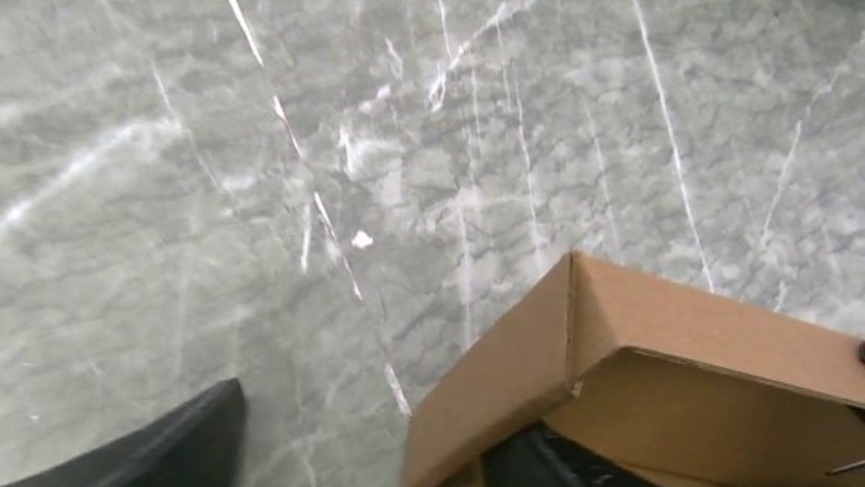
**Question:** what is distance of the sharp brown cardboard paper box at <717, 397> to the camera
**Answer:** 0.125 meters

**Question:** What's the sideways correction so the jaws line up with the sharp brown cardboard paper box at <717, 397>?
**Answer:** right: 0.078 meters

